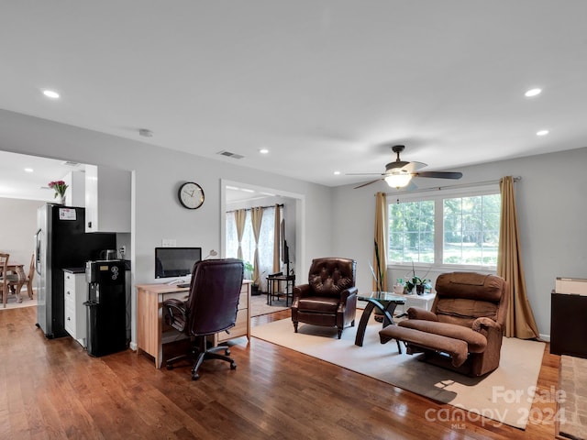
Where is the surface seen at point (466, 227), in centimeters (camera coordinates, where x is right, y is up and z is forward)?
(280, -13, 495)

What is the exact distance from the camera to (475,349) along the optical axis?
8.94 feet

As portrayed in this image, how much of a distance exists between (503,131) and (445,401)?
281 cm

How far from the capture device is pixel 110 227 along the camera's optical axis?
361cm

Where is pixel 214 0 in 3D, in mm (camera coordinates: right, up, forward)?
(-400, 1107, 1538)

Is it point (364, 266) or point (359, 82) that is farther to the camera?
point (364, 266)

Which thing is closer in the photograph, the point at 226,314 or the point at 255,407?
the point at 255,407

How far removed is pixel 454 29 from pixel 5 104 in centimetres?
362

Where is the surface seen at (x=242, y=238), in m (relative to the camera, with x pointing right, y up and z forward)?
(-1.35, -0.50, 8.12)

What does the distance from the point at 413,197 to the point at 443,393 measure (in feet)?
11.9

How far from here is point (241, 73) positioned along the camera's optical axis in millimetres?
2234

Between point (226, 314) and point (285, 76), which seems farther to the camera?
point (226, 314)

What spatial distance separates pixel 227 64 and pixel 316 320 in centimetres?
329

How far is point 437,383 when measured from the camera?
2.78m

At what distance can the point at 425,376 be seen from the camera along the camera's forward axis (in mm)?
2920

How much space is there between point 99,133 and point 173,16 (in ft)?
7.72

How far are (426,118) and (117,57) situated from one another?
105 inches

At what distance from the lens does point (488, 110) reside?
2816 mm

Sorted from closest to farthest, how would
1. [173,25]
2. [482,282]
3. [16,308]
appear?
[173,25] → [482,282] → [16,308]

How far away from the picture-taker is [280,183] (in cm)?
559

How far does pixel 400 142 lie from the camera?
371 centimetres

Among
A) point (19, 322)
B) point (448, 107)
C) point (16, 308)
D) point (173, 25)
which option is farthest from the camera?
point (16, 308)

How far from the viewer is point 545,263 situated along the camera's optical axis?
4.20 metres
